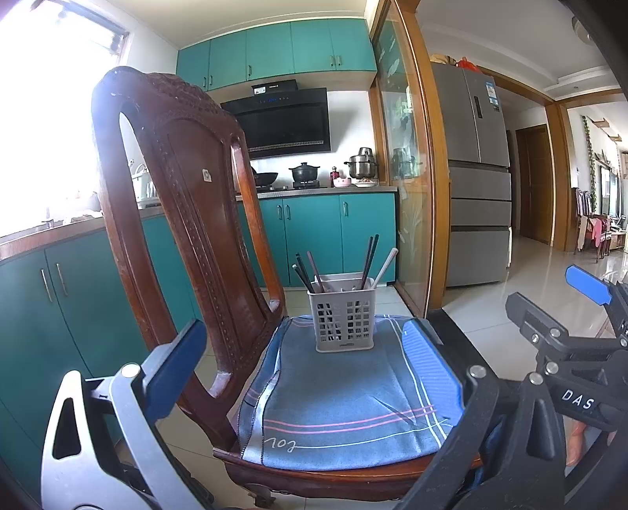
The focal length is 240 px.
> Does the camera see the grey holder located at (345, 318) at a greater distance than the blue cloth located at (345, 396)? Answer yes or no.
Yes.
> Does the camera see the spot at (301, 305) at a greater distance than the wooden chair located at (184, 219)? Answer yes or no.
Yes.
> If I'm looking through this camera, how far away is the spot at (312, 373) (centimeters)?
Roughly 45.5 centimeters.
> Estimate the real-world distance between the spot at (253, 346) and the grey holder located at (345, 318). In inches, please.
Roughly 7.9 inches.
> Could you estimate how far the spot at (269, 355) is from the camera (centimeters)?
Roughly 49.6 centimeters.
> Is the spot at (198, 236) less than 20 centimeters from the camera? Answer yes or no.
No.
